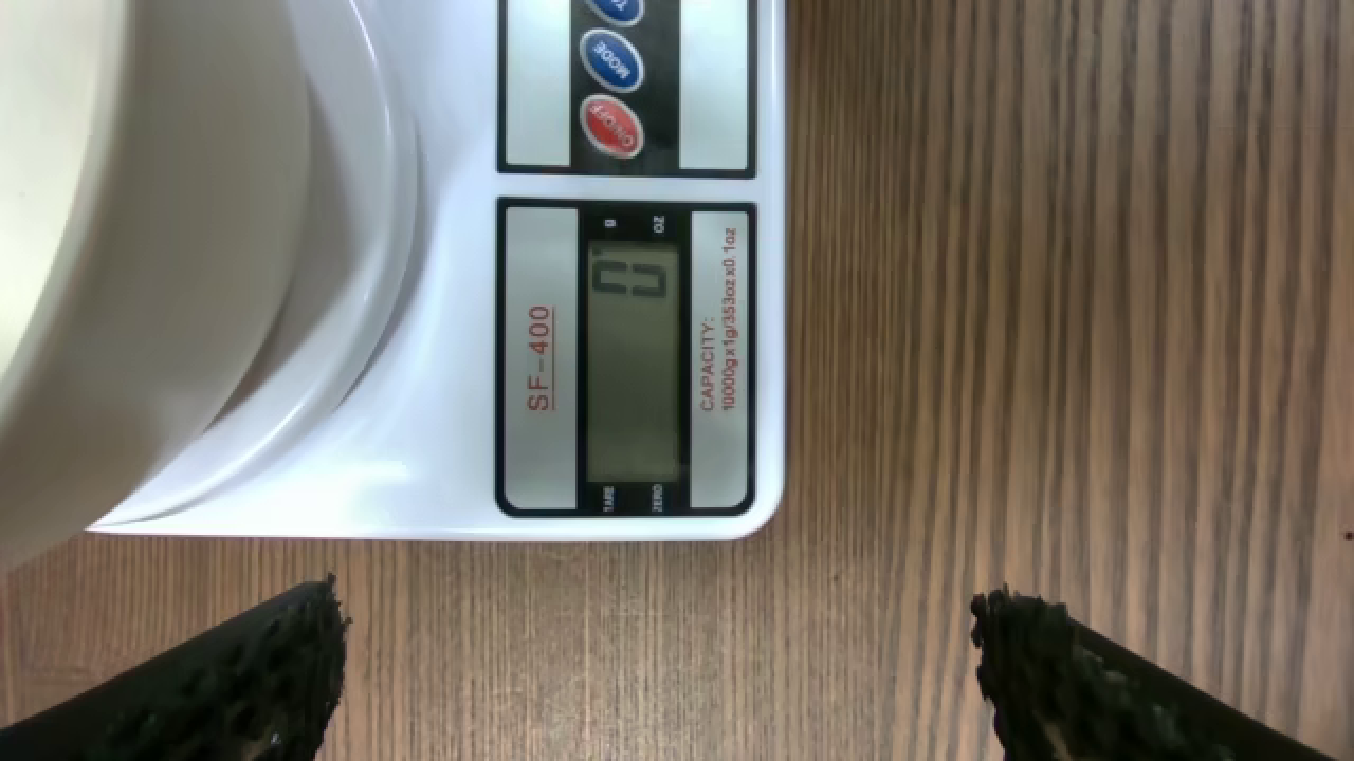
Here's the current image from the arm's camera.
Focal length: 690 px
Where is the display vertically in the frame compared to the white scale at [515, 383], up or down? Up.
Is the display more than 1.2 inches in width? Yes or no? No.
